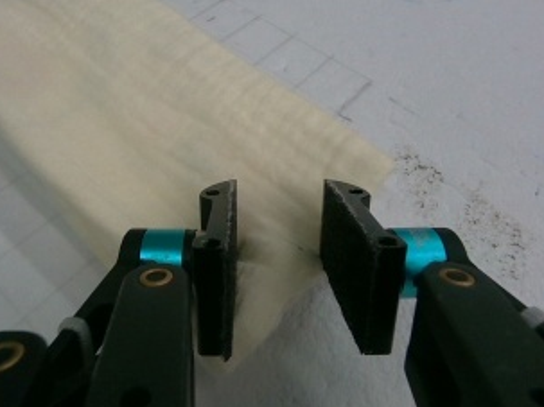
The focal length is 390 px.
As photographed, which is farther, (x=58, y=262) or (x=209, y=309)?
(x=58, y=262)

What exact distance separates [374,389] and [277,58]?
4.89 inches

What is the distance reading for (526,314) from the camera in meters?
0.068

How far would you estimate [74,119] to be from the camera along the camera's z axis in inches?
5.00

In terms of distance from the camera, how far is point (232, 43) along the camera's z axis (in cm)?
16.1

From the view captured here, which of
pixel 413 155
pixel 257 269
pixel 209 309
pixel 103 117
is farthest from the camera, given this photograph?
pixel 413 155

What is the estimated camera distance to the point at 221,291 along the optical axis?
7.1 cm

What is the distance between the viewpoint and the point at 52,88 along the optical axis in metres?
0.129

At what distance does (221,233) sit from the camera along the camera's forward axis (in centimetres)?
7.4

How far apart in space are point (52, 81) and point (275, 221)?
9.4 centimetres

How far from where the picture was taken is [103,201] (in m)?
0.100

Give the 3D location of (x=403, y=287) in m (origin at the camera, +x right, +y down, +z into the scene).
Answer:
(0.024, 0.016, 0.074)

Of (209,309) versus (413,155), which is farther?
(413,155)

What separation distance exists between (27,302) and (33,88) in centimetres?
7.5

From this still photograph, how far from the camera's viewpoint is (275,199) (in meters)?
0.107

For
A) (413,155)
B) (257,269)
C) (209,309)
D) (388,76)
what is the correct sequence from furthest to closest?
(388,76) > (413,155) > (257,269) > (209,309)

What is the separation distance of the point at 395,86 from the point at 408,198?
0.173 ft

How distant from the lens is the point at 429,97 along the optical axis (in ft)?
0.520

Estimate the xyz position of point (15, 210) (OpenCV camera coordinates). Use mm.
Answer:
(-77, 2, 111)

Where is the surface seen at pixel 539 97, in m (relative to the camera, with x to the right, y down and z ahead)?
(0.108, -0.043, 0.166)

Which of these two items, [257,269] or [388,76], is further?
[388,76]

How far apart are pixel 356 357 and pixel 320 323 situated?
12 millimetres
